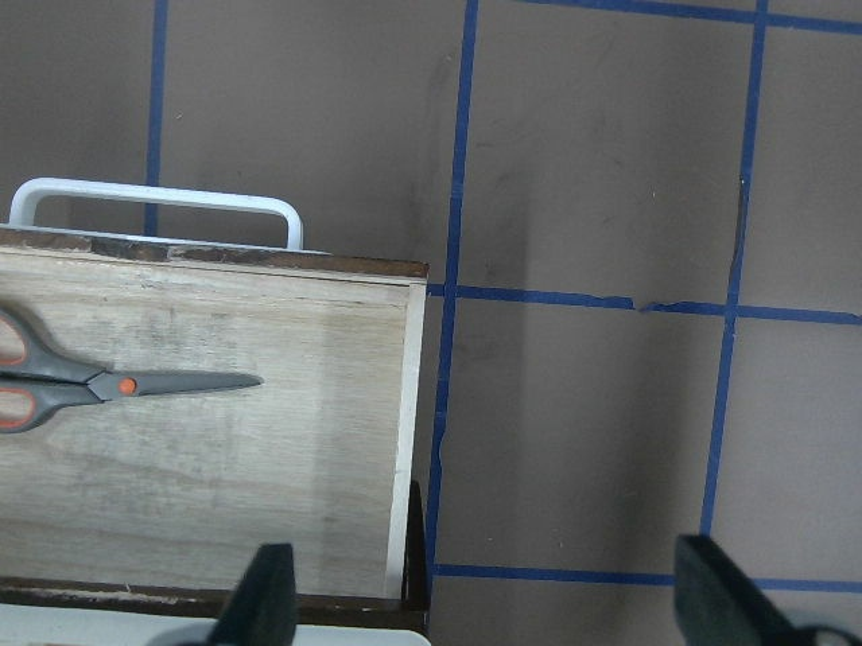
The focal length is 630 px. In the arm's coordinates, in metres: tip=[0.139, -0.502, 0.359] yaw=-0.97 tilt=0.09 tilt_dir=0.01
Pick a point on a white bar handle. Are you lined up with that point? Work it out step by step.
White bar handle: at (31, 191)
Spot straight below the gripper: (430, 384)
Gap right in the picture ≈ -0.231 m
Gap up in the picture ≈ 0.135 m
Picture right, in the arm's axes = (cos(yaw), sin(yaw)) = (cos(-0.97), sin(-0.97)) = (0.565, -0.825)
Picture up, in the arm's axes = (-sin(yaw), cos(yaw)) = (0.825, 0.565)
Move = gap right × picture right + gap up × picture up = -0.231 × (0.565, -0.825) + 0.135 × (0.825, 0.565) = (-0.019, 0.267) m
Goal = tip + move = (0.139, -0.502) + (-0.019, 0.267) = (0.120, -0.235) m
Distance to move = √((-0.019)² + 0.267²) = 0.268 m
Lined up (within 0.02 m)? 0.268 ≥ 0.02, so no
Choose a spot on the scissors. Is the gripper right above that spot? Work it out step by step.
Scissors: at (43, 382)
Spot straight below the gripper: (430, 384)
Gap right in the picture ≈ -0.241 m
Gap up in the picture ≈ 0.023 m
Picture right, in the arm's axes = (cos(yaw), sin(yaw)) = (cos(-0.97), sin(-0.97)) = (0.565, -0.825)
Picture up, in the arm's axes = (-sin(yaw), cos(yaw)) = (0.825, 0.565)
Move = gap right × picture right + gap up × picture up = -0.241 × (0.565, -0.825) + 0.023 × (0.825, 0.565) = (-0.117, 0.212) m
Goal = tip + move = (0.139, -0.502) + (-0.117, 0.212) = (0.022, -0.290) m
Distance to move = √((-0.117)² + 0.212²) = 0.242 m
Lined up (within 0.02 m)? 0.242 ≥ 0.02, so no
